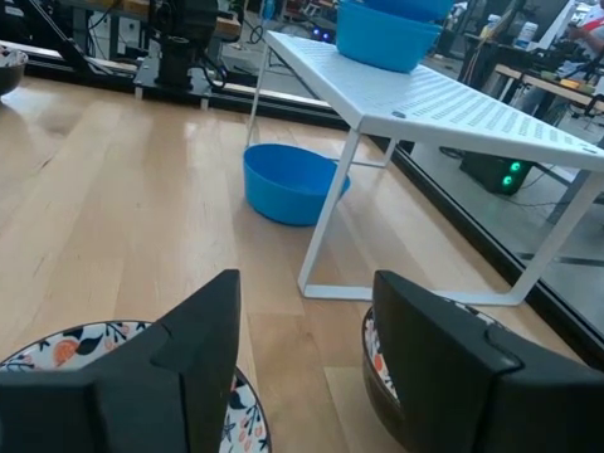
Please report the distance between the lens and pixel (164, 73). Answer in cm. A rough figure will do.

68 centimetres

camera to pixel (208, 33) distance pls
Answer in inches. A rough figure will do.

25 inches

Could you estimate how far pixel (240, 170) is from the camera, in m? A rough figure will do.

0.53 metres

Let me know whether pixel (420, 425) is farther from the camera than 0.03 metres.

yep

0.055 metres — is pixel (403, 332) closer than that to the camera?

nope

